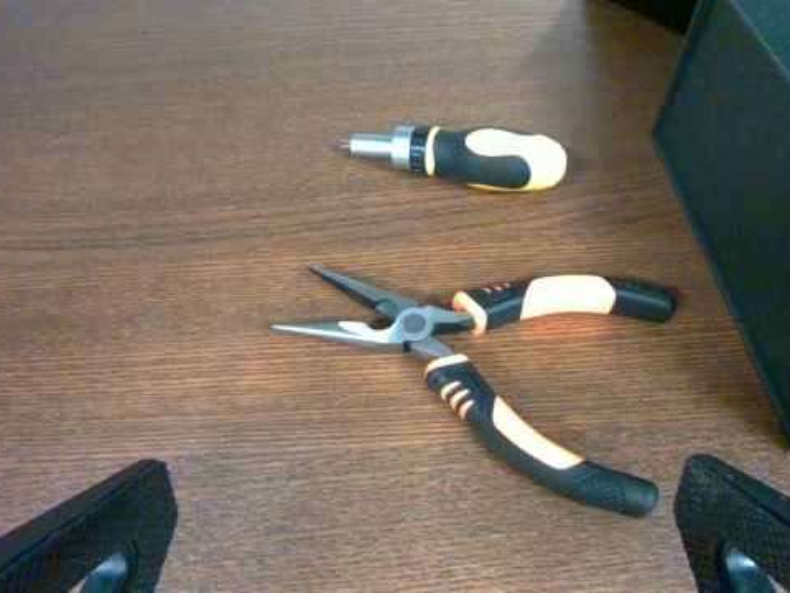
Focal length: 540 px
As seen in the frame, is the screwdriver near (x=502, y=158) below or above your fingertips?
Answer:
Above
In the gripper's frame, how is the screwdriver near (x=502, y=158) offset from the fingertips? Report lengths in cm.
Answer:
Right: 3.5 centimetres, up: 2.0 centimetres and forward: 18.4 centimetres
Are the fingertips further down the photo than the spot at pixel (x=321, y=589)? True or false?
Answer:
False
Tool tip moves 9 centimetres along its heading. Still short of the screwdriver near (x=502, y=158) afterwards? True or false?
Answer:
True
